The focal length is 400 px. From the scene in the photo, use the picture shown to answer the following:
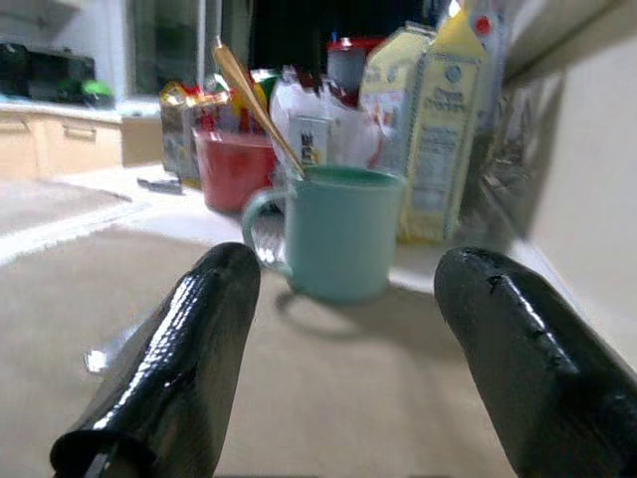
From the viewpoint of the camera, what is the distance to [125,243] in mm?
340

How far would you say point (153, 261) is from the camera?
308 millimetres

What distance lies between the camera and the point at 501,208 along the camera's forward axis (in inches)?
18.40

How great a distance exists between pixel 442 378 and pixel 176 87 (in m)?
0.57

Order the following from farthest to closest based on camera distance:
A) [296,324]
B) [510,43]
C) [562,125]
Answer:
1. [510,43]
2. [562,125]
3. [296,324]

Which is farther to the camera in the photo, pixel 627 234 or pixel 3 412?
pixel 627 234

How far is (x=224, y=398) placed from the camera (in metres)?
0.07

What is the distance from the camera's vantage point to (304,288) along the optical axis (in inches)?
11.04

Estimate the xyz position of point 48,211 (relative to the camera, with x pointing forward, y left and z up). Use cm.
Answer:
(40.3, 27.2, 2.2)

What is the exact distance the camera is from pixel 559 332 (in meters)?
0.06

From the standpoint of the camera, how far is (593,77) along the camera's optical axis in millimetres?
252

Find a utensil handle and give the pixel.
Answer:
(254, 105)

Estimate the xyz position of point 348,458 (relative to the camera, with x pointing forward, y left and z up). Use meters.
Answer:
(0.147, -0.012, -0.083)

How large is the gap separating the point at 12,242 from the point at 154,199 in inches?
7.37

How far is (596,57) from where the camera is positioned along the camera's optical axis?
0.832ft

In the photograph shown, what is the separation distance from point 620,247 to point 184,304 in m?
0.20

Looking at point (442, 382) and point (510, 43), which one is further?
point (510, 43)

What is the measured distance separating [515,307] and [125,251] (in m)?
0.32
